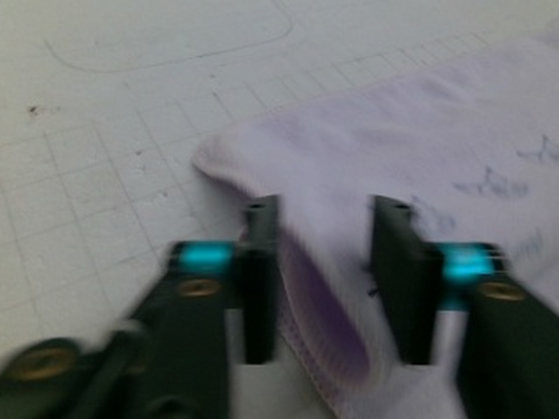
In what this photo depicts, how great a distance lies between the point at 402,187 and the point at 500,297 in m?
0.111

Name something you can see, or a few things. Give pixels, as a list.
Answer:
- cloth (329, 341)

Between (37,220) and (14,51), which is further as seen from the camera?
(14,51)

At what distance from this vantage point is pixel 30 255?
5.13 inches

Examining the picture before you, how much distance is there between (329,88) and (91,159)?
129 millimetres

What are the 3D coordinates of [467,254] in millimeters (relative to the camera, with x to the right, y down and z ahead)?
(40, 9, 79)

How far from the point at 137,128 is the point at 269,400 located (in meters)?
0.127

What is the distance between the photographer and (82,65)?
0.631 feet

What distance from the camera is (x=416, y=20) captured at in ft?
0.932

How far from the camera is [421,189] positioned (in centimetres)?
17.5

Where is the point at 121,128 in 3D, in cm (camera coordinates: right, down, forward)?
(-7.1, -3.6, 17.1)

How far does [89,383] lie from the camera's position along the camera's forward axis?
2.08 inches

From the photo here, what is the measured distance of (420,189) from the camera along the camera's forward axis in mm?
175

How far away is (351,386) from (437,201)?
0.104 m

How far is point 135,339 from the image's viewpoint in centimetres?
5.9

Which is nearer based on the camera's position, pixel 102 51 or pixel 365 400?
pixel 365 400

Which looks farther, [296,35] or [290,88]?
[296,35]

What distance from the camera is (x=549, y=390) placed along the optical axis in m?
0.048
